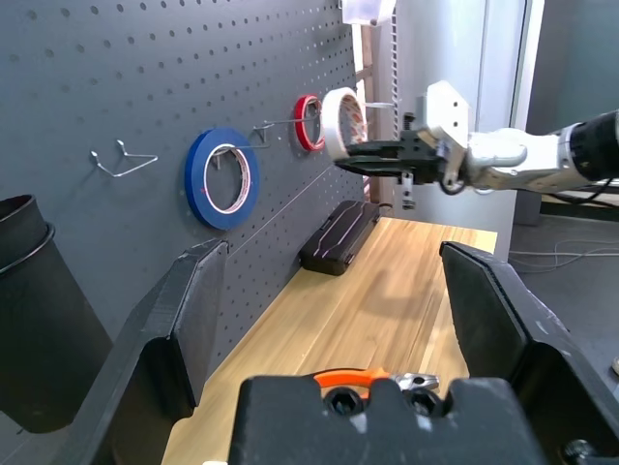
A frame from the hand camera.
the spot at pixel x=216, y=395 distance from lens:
45.5 centimetres
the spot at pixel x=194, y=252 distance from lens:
10.8 centimetres
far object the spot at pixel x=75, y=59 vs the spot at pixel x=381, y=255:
The spot at pixel x=381, y=255
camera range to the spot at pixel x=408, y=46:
91.7 centimetres
